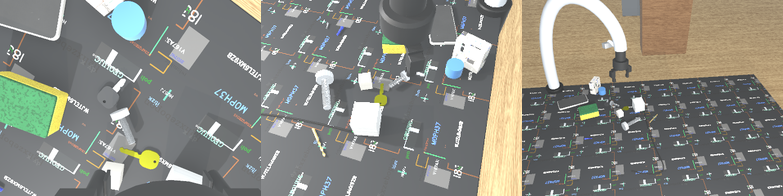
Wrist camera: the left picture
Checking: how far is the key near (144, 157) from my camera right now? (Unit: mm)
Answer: 296
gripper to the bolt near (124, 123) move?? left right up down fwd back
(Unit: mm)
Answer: left 34 / up 10 / forward 132
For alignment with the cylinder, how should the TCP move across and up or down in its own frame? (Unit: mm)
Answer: left 24 / up 130
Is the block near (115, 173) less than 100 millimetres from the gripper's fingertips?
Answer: no
